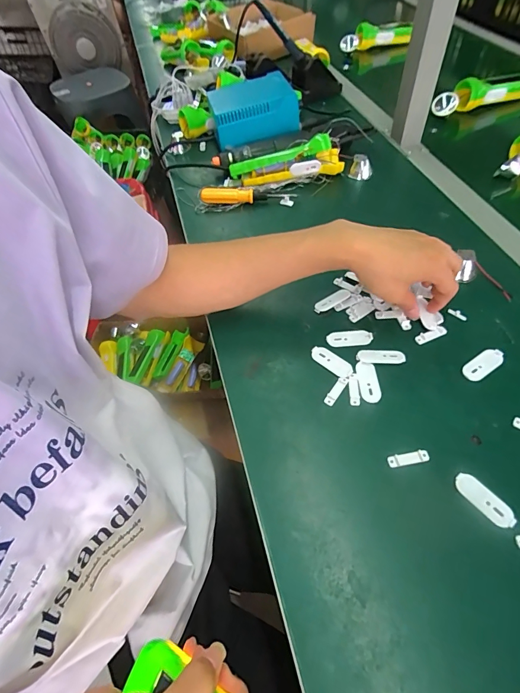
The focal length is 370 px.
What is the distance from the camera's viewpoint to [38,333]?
0.768ft

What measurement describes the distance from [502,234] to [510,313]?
0.486ft

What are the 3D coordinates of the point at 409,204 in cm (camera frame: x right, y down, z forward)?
(23.3, -22.1, 57.1)

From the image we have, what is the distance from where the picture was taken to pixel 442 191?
58.0 cm

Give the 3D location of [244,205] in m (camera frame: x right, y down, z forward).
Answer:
(-0.024, -0.224, 0.583)

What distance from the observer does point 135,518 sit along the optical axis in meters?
0.309

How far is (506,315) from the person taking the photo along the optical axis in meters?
0.424

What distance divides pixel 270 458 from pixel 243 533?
0.713ft

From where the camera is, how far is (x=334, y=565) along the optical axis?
29.7cm

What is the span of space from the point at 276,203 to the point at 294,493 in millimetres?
441

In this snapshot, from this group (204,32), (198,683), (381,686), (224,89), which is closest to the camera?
(198,683)

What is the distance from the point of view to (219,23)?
3.176 feet

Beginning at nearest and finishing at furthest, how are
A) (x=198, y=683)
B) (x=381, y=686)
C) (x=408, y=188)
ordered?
(x=198, y=683)
(x=381, y=686)
(x=408, y=188)

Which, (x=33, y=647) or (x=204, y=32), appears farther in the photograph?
(x=204, y=32)

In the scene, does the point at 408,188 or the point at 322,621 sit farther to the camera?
the point at 408,188

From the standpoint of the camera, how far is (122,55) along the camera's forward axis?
2009 millimetres

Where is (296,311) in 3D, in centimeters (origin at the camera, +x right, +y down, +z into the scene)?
(4.5, -4.4, 45.5)

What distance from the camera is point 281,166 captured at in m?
0.589

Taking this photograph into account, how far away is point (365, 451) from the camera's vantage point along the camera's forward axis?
0.347m

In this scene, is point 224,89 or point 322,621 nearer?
point 322,621

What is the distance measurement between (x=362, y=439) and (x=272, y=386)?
0.106 metres

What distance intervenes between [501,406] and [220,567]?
15.17 inches

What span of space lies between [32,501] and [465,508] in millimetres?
332
